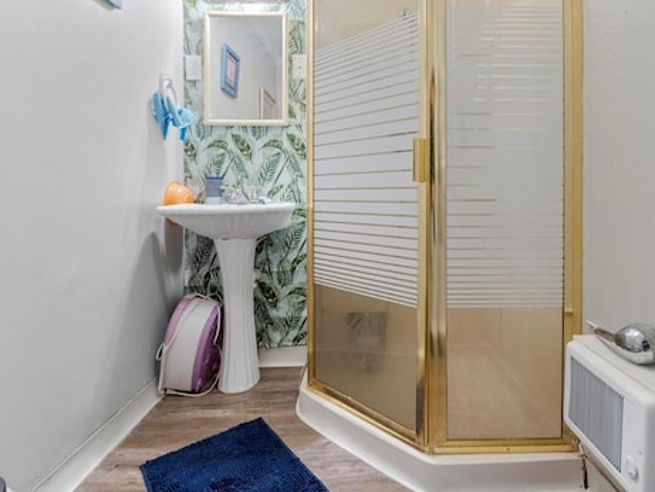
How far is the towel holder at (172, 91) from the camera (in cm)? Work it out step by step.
Opposite edges: (162, 71), (179, 106)
Real span ~ 18.3 cm
Apparent span = sqrt((179 - 162)**2 + (106 - 71)**2) = 39 px
Focal length ~ 360 px
Depth = focal length * real span / apparent span = 360 * 18.3 / 39 = 168.9 cm
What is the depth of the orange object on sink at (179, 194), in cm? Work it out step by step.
Opposite edges: (162, 198), (195, 198)
Real span ~ 15.5 cm
Apparent span = 195 - 162 = 33 px
Depth = focal length * real span / apparent span = 360 * 15.5 / 33 = 169.1 cm
